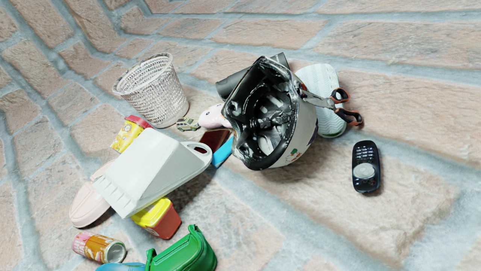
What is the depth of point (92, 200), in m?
0.985
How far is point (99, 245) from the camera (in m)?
0.787
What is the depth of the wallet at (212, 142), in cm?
97.5
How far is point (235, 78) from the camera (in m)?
1.088
